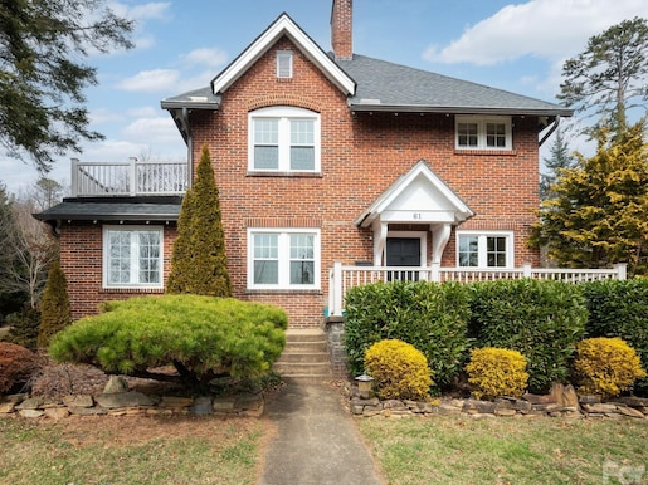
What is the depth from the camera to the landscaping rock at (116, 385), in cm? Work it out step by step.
Edges: (103, 389), (128, 389)
Physical size across the view ≈ 38.6 cm
Size in pixels = 128 − 103 = 25 px
Focal length ≈ 410 px
Depth = focal length × physical size ÷ size in pixels = 410 × 38.6 ÷ 25 = 633.0 cm
